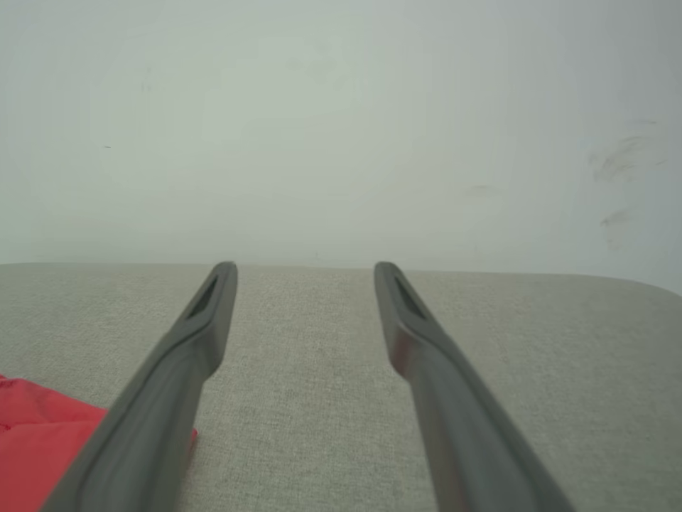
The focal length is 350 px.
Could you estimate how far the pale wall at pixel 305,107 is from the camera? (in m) 0.539m
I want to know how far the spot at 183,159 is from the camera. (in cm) 58.7cm
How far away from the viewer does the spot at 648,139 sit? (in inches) 20.7in
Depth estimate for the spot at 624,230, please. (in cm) 58.2cm
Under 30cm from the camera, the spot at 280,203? no
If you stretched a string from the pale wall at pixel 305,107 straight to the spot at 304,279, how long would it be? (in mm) 279mm
